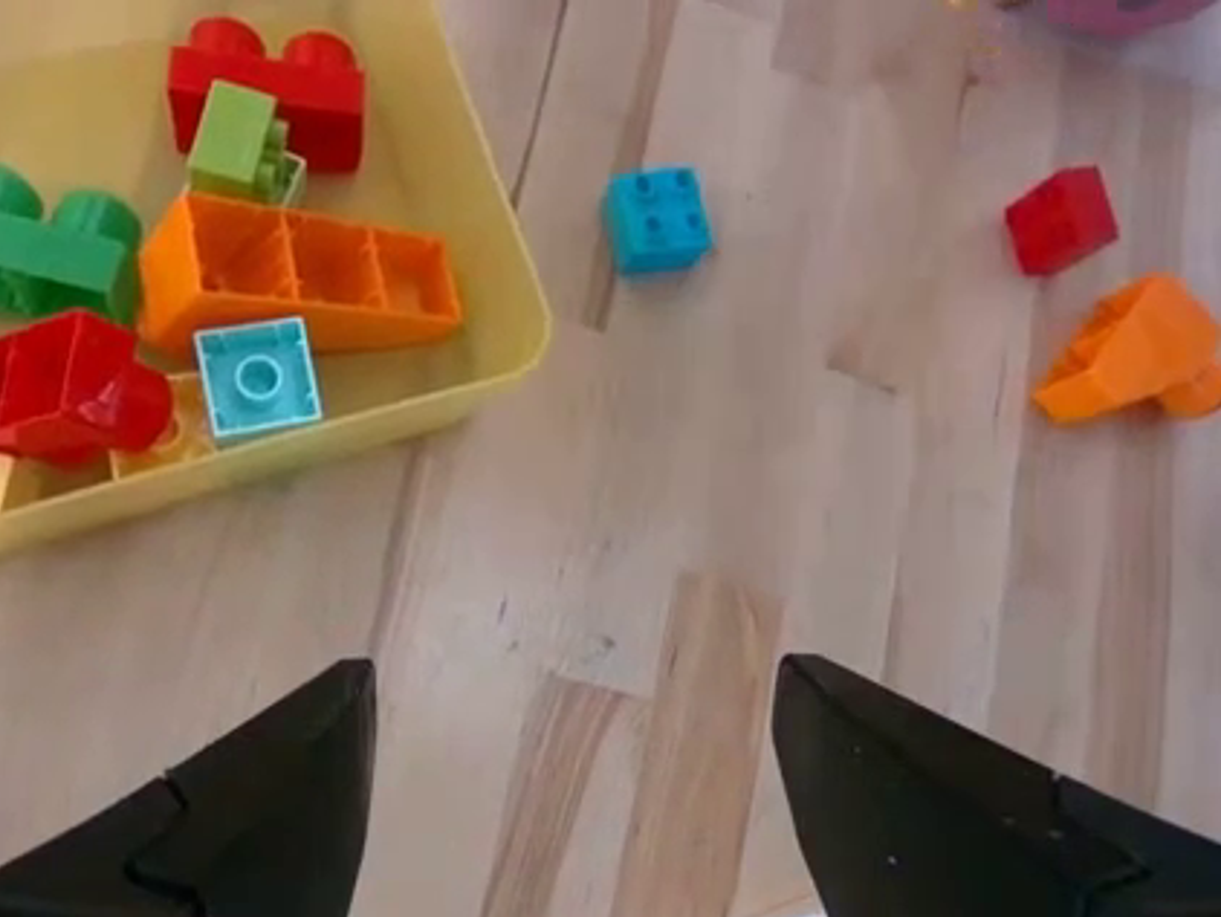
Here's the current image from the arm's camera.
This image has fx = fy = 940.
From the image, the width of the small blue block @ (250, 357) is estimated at 3cm.
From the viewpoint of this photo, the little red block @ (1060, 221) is 37cm away.
